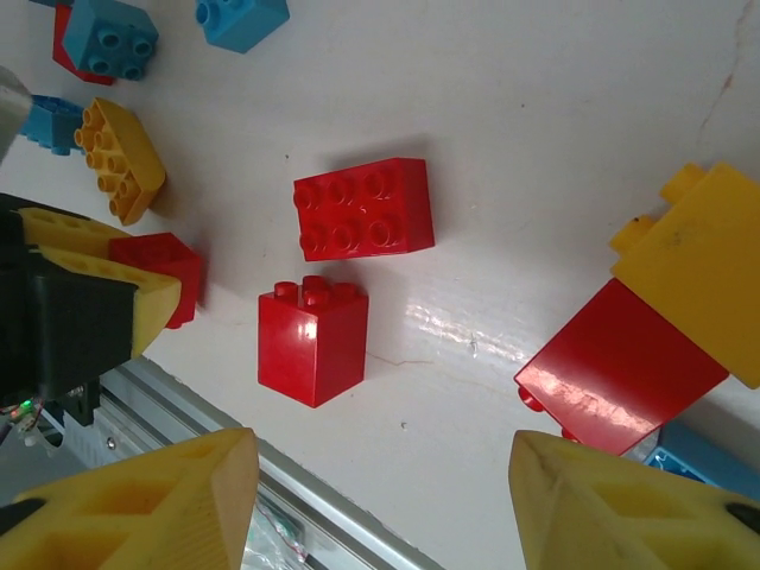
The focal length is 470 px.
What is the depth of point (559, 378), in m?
0.121
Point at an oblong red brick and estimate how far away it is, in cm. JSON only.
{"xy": [363, 207], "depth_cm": 16.1}
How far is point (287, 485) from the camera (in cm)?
24.0
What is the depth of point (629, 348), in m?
0.110
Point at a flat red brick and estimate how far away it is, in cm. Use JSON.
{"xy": [616, 368], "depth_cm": 11.3}
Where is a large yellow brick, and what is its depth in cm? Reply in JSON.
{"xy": [700, 279], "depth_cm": 10.0}
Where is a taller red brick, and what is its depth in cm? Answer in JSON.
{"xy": [311, 342], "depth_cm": 17.1}
